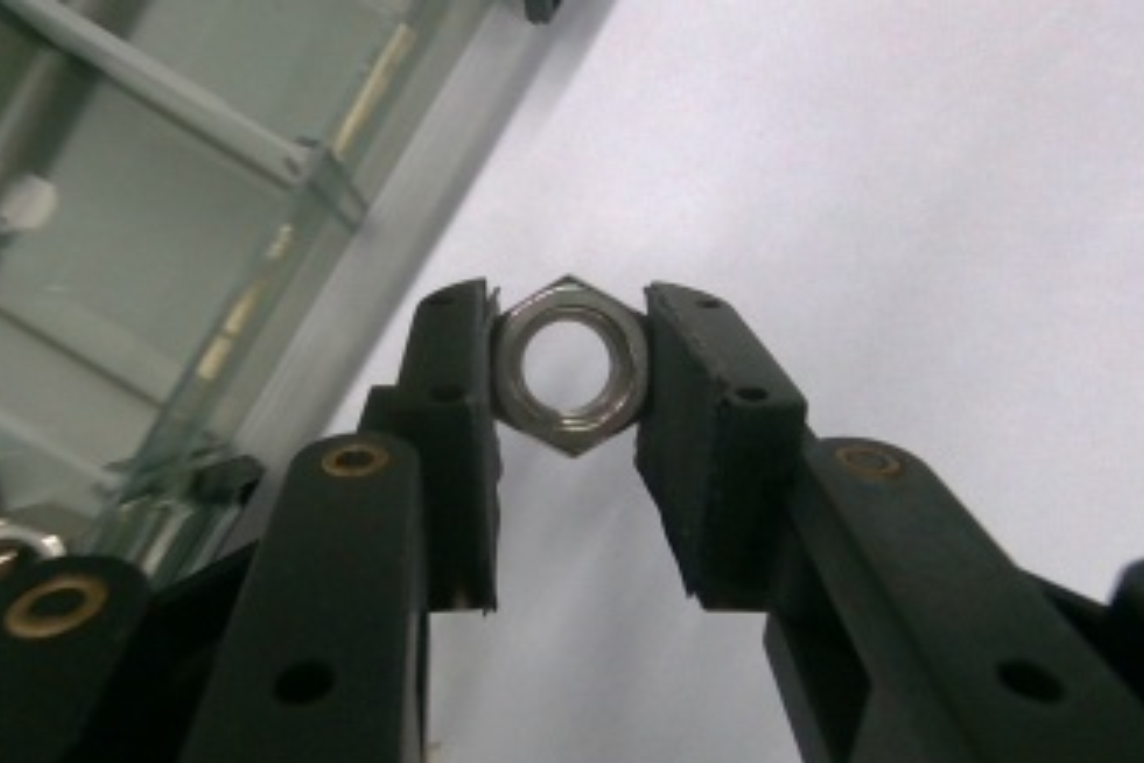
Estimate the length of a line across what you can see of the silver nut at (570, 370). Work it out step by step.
Physical size ≈ 2.4 cm
Opposite edges: (570, 278), (570, 453)
Apparent size = 453 - 278 = 175 px
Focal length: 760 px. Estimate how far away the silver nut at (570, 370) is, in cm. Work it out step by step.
Depth = focal length × physical size / apparent size = 760 × 2.4 / 175 = 10.4 cm
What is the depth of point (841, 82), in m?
0.139
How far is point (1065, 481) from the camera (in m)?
0.144
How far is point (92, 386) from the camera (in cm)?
13.6
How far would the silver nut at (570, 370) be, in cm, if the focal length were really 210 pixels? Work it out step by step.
Depth = focal length × physical size / apparent size = 210 × 2.4 / 175 = 2.9 cm
